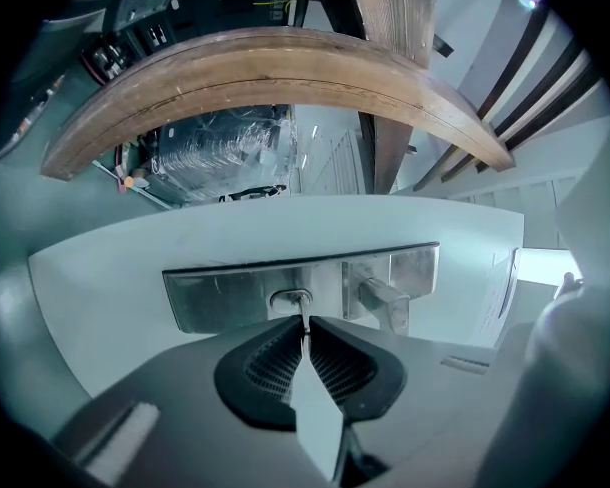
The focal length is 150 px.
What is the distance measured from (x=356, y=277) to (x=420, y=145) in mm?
4002

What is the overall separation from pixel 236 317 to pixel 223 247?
6.9 cm

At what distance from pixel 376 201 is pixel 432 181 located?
1.57m

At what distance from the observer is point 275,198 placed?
13.0 cm

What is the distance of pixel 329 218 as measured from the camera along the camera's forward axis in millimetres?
139

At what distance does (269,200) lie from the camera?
0.422ft

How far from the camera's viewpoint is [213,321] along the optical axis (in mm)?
127

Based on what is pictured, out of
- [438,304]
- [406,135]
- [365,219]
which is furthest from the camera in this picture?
[406,135]

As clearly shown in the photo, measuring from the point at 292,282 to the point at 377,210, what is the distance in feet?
0.37

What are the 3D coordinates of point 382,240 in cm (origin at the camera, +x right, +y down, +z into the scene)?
(8.3, -0.4, 15.1)

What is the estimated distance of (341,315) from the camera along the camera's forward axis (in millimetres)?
141

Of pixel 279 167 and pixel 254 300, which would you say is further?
pixel 279 167

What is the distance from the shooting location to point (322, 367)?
8.8 cm

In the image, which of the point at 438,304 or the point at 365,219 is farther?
the point at 438,304

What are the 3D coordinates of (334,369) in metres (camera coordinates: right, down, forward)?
(0.018, 0.077, 0.075)

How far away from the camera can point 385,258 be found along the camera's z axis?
0.477ft

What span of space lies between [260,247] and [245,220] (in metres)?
0.03

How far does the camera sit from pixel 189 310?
0.401ft

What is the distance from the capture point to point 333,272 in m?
0.14

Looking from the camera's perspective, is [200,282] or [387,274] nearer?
[200,282]

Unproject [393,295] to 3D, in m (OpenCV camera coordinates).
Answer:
(0.077, 0.045, 0.116)

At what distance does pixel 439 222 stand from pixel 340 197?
0.15 metres

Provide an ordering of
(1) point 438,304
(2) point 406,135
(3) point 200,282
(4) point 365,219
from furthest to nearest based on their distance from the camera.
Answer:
(2) point 406,135
(1) point 438,304
(4) point 365,219
(3) point 200,282
